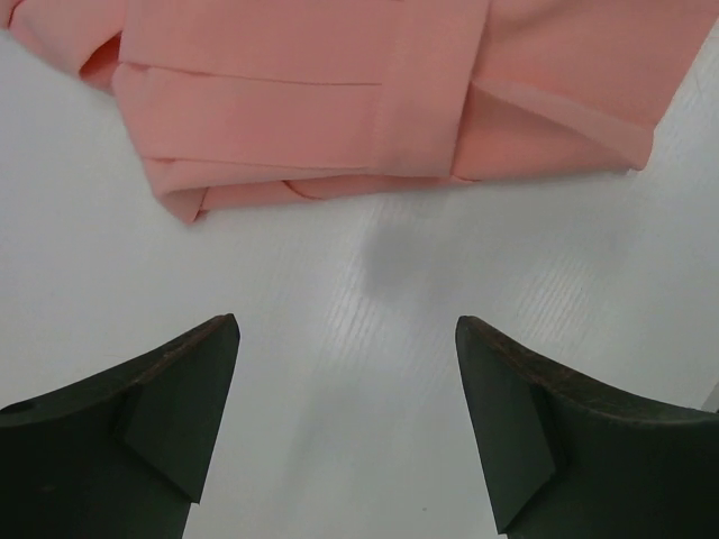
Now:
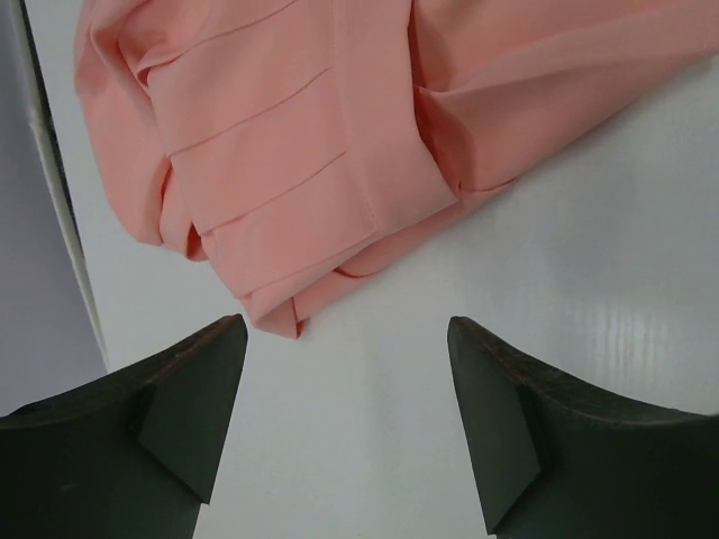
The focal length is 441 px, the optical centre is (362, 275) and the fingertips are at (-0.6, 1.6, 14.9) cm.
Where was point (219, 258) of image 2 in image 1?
[137, 101]
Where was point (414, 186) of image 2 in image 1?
[428, 148]
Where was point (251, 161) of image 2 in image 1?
[256, 26]
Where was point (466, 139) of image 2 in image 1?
[466, 130]
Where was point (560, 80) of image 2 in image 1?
[558, 130]
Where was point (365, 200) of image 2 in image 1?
[375, 136]
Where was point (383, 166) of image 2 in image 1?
[414, 118]
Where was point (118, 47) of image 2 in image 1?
out of view
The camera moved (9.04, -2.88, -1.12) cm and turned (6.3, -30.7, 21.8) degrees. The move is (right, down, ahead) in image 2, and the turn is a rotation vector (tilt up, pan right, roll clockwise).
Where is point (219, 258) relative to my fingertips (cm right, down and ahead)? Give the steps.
Match in image 1: (137, 101)
Lens distortion: small
Without the rotation = (137, 101) rotated by (-6.3, 30.7, -21.8) degrees = (356, 213)
Shift in x = 356 − 219 = 137 px
Pixels from centre = 356 − 362 = -6 px
Depth = (focal length × move right − pixels from centre × move ahead) ÷ shift = (441 × 9.04 − (-6) × (-1.12)) ÷ 137 = (3986.64 − 6.72) ÷ 137 = 3979.92 ÷ 137 = 29.1 cm
Right of the camera = (x − centre x) × depth ÷ focal length = (219 − 362) × 29.1 ÷ 441 = -9.4 cm
Down from the camera = (y − centre y) × depth ÷ focal length = (258 − 275) × 29.1 ÷ 441 = -1.1 cm
Offset = (right, down, depth) − fingertips = (-9.4, -1.1, 29.1) − (-0.6, 1.6, 14.9) = (-8.8, -2.7, 14.2) cm
Between the fingers? no
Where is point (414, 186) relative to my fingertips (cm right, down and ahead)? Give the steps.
Match in image 1: (428, 148)
Lens distortion: small
Without the rotation = (428, 148) rotated by (-6.3, 30.7, -21.8) degrees = (646, 108)
Shift in x = 646 − 414 = 232 px
Pixels from centre = 646 − 362 = 284 px
Depth = (focal length × move right − pixels from centre × move ahead) ÷ shift = (441 × 9.04 − 284 × (-1.12)) ÷ 232 = (3986.64 − (-318.08)) ÷ 232 = 4304.72 ÷ 232 = 18.6 cm
Right of the camera = (x − centre x) × depth ÷ focal length = (414 − 362) × 18.6 ÷ 441 = 2.2 cm
Down from the camera = (y − centre y) × depth ÷ focal length = (186 − 275) × 18.6 ÷ 441 = -3.8 cm
Offset = (right, down, depth) − fingertips = (2.2, -3.8, 18.6) − (-0.6, 1.6, 14.9) = (2.8, -5.4, 3.7) cm
Between the fingers? no
